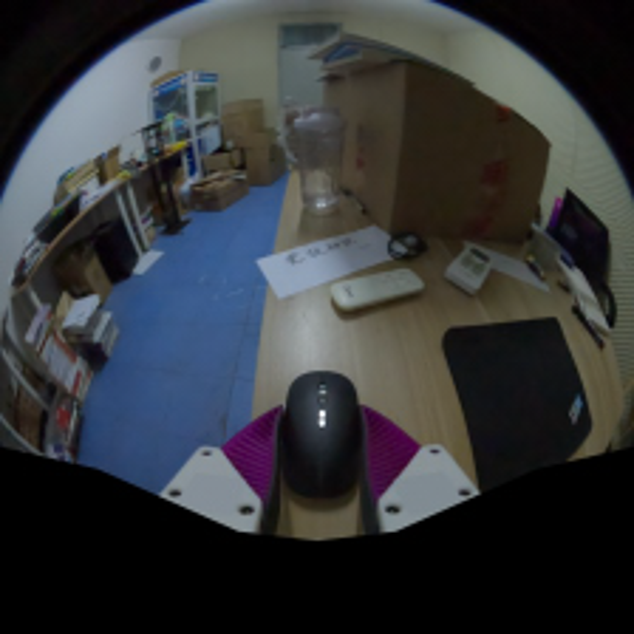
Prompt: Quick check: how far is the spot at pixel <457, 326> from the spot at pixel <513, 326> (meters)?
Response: 0.098 m

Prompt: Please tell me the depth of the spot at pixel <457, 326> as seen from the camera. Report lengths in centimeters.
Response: 24.6 cm

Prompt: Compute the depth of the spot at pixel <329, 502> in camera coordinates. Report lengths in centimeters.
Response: 14.6 cm

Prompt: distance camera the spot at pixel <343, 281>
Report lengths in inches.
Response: 11.2 in

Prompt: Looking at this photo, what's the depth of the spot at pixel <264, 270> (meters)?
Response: 0.326 m

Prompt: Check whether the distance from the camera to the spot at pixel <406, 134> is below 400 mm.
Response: Yep

